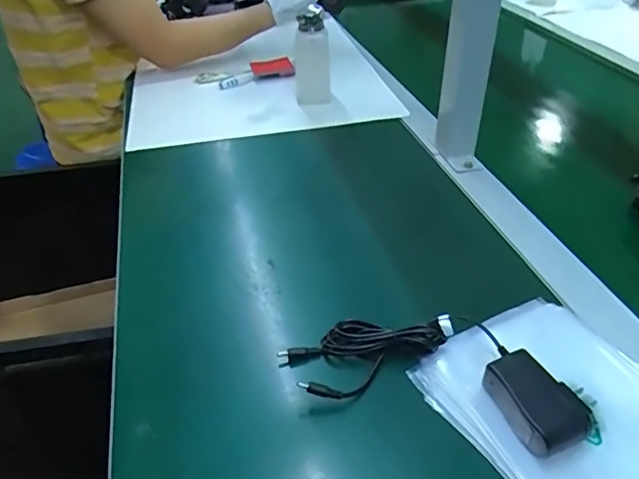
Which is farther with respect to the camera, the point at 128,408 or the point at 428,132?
the point at 428,132

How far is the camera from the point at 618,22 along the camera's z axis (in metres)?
1.22

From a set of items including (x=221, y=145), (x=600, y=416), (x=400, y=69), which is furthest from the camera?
(x=400, y=69)

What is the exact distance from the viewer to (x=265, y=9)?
982mm

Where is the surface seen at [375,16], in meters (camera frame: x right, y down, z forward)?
(0.167, -0.669, 1.593)

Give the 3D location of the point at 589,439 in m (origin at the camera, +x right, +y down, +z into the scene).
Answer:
(0.193, 0.143, 0.380)

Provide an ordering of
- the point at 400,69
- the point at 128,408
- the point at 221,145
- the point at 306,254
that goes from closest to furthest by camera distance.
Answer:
the point at 128,408 < the point at 221,145 < the point at 306,254 < the point at 400,69

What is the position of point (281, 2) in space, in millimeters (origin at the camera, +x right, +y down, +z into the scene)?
(-70, -430, 966)

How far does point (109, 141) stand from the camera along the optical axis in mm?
957

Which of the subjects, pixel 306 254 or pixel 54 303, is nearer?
pixel 306 254

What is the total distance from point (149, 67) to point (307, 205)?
0.41 m

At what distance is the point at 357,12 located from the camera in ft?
5.10

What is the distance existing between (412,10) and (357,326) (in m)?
1.43

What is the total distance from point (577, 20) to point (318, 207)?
83.4 cm

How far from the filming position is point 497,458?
0.37 m

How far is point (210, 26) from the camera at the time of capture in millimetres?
1001

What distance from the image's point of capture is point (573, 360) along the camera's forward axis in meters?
0.43

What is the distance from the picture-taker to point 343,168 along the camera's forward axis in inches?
32.20

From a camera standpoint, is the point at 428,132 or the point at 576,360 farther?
the point at 428,132

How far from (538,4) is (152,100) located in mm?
930

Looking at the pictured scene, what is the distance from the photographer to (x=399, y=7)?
1604 millimetres

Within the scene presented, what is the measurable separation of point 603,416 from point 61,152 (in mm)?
963

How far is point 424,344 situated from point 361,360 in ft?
0.18
